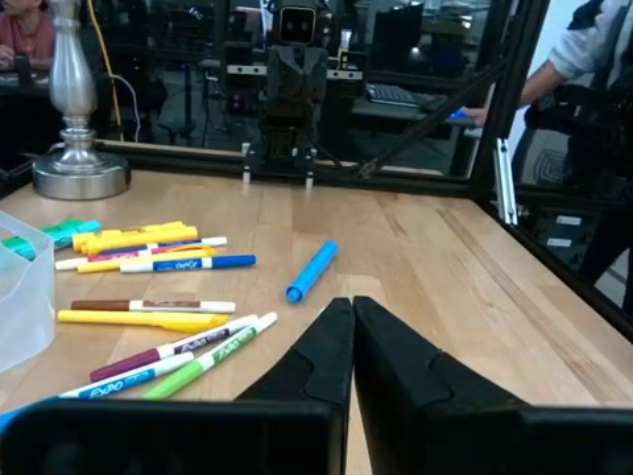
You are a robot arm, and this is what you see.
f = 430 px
the thin markers seen at [162, 354] distance from viewpoint ... 317 mm
the spot at [302, 293] distance from viewpoint ... 414 mm
the spot at [83, 99] distance from viewpoint ... 577 mm
the spot at [60, 24] distance from viewpoint ... 536 mm
